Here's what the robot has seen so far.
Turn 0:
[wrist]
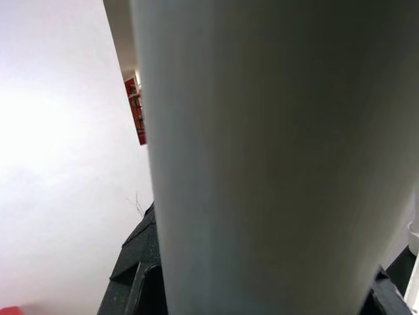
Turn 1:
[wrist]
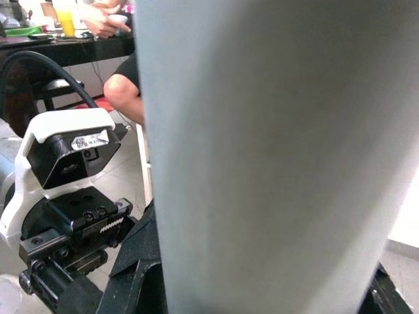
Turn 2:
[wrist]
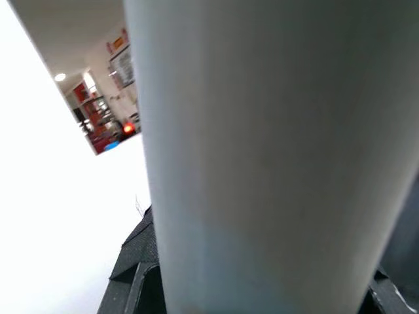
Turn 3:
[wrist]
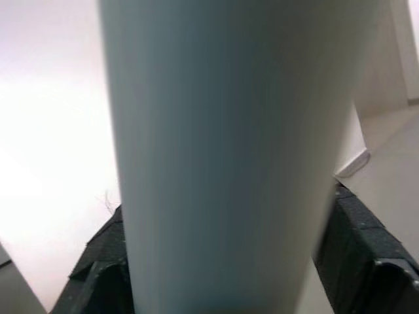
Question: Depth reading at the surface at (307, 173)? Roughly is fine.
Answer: 6 cm

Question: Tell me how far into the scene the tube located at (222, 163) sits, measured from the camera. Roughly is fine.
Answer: 5 cm

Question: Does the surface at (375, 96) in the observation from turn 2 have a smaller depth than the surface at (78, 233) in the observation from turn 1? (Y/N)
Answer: Y

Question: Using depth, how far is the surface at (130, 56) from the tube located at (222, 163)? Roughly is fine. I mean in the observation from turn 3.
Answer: 3 cm

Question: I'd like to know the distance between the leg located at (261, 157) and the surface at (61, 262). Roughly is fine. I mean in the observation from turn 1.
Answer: 16 cm

